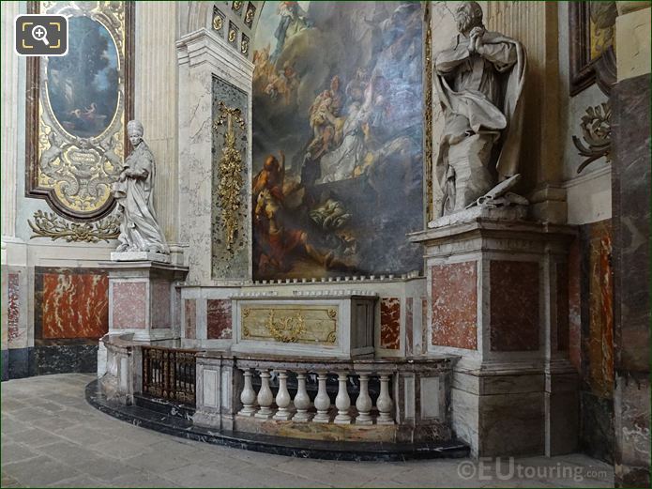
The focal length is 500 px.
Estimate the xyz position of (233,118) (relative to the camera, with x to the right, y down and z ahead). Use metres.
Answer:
(-1.67, -2.25, 9.02)

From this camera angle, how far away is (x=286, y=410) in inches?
175

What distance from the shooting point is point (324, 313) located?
679cm

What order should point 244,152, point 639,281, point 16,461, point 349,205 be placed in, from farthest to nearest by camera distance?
point 244,152 → point 349,205 → point 16,461 → point 639,281

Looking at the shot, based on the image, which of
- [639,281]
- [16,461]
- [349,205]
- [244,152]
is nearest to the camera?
[639,281]

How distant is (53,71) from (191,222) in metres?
3.67

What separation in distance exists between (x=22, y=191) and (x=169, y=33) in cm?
374

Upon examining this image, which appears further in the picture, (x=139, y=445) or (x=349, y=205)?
(x=349, y=205)

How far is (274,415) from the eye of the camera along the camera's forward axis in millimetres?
4449

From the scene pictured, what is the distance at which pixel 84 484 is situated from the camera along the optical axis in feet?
11.8

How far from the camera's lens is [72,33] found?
29.7 ft

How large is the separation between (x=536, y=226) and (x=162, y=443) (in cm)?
377

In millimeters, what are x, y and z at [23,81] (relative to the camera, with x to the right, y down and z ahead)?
(-5140, -2777, 8555)

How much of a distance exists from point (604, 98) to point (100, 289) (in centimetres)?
817

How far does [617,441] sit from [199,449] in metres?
3.16

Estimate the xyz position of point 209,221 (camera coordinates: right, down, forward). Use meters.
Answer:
(-1.96, -0.40, 8.48)

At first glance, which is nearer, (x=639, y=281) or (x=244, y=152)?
(x=639, y=281)

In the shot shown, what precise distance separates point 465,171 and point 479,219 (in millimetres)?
654

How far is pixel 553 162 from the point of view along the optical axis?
4.63 metres

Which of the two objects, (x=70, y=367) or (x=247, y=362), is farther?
(x=70, y=367)

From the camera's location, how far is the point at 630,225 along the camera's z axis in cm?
313

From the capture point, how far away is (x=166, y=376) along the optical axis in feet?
17.5

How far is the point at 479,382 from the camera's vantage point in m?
4.05
